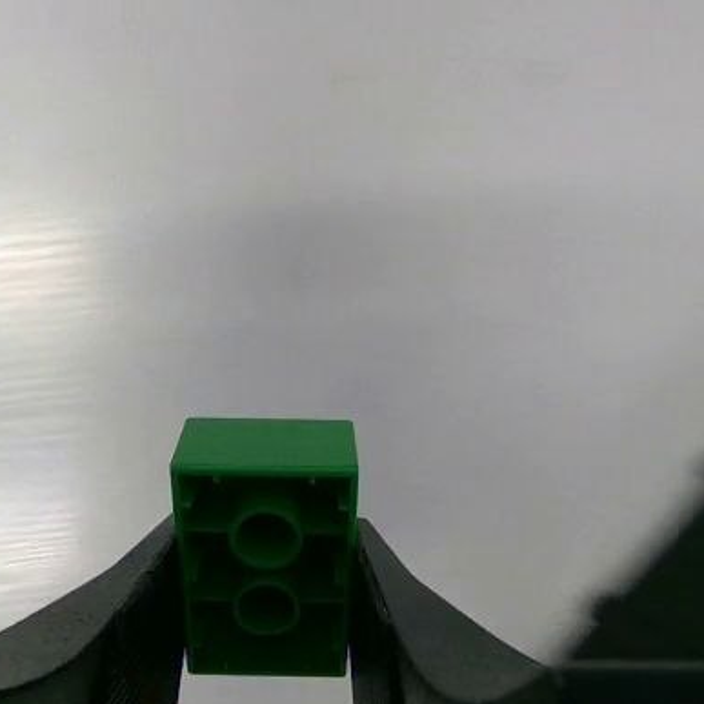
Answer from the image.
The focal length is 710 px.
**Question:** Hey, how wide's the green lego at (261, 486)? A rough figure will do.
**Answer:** 0.03 m

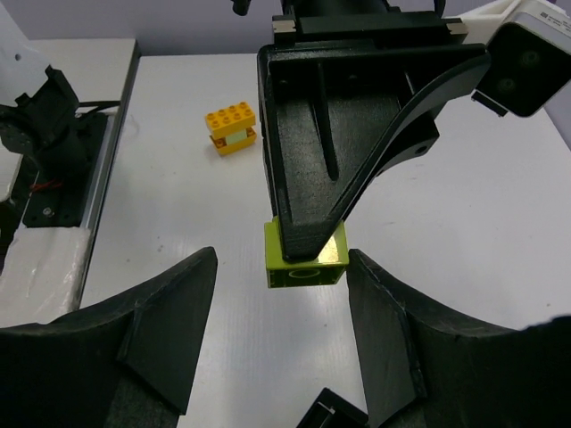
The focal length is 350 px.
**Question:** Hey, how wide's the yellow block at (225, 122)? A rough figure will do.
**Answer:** 0.04 m

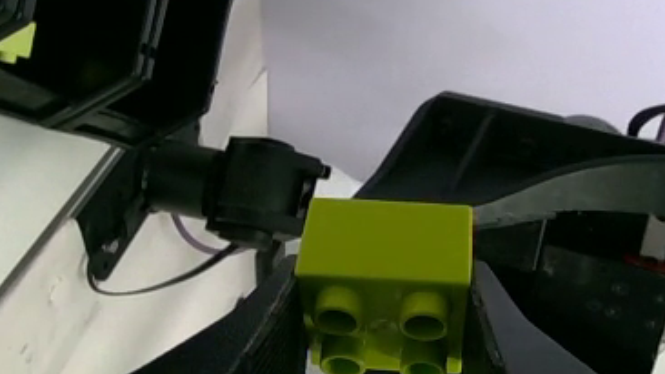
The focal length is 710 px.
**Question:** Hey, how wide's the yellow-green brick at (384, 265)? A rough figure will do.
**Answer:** 0.03 m

